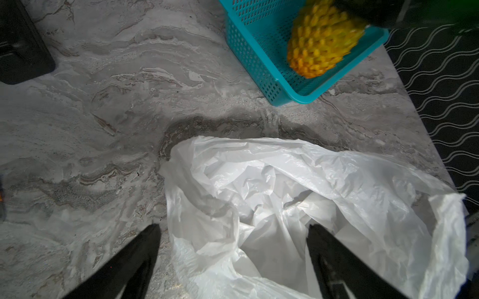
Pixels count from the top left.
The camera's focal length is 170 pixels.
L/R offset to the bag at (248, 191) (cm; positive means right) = 2.2
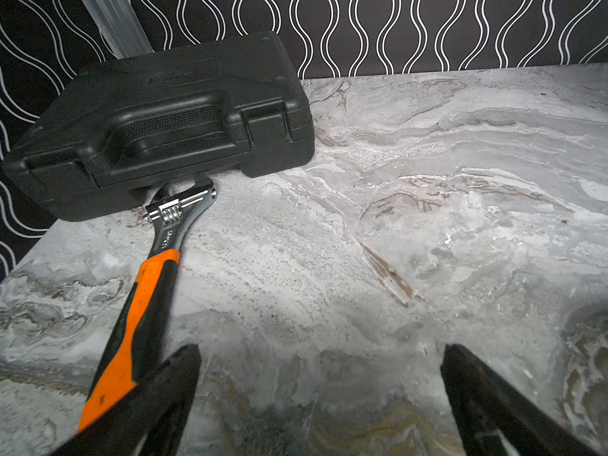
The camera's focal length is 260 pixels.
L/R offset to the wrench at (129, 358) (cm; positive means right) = -10.5
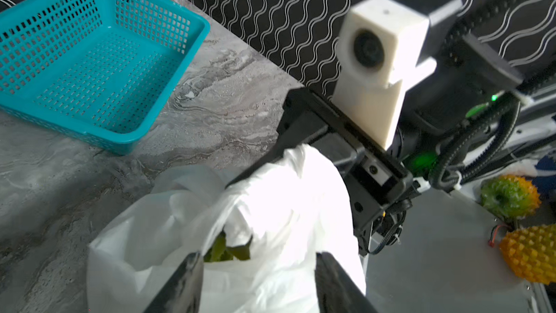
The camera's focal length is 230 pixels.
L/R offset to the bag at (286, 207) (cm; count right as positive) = 1.2
